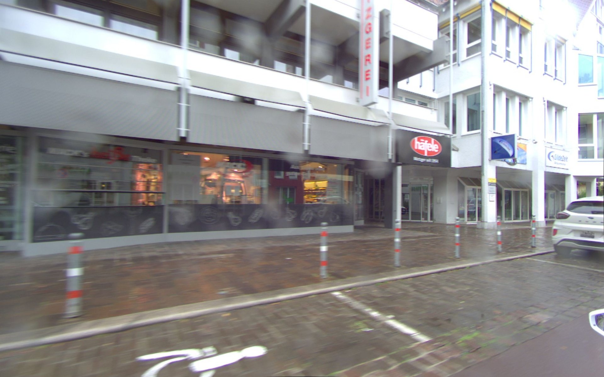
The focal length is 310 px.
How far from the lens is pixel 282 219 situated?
10.2 m

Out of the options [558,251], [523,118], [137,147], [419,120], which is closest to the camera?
[558,251]

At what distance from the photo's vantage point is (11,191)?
7.32m

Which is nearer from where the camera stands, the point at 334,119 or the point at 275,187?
the point at 334,119

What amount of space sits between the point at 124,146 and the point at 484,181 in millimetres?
14673

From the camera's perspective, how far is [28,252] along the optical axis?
21.0 feet

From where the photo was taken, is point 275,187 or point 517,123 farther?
point 517,123

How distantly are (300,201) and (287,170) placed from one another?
1.16 meters

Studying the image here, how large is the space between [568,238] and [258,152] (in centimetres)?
863

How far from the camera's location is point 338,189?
1170cm

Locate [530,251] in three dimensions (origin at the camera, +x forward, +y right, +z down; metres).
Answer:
(8.51, 6.21, 1.60)

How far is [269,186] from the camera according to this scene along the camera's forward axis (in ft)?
33.8

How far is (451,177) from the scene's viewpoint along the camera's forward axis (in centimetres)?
1727

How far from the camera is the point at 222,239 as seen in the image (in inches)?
354

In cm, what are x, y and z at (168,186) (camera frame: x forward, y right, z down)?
(857, -375, -11)

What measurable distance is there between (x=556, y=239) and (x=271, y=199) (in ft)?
25.9

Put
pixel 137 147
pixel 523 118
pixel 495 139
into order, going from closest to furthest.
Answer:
pixel 137 147 < pixel 495 139 < pixel 523 118

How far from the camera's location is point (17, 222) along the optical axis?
23.2 ft

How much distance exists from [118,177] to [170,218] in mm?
2493

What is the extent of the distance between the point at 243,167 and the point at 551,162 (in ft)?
57.2

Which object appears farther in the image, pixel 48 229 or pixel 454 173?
pixel 454 173

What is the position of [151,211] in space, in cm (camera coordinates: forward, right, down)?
(821, -406, 53)

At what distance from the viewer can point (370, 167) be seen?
17.7 metres
